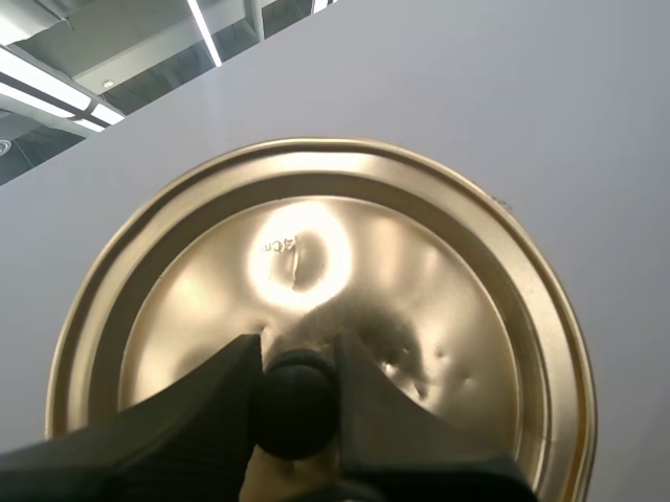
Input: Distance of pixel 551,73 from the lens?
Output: 0.411 meters
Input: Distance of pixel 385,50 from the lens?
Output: 0.436 meters
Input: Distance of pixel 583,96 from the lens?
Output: 0.399 meters
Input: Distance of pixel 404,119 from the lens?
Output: 0.408 meters
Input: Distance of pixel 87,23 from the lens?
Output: 1.254 meters
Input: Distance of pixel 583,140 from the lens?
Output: 0.384 meters
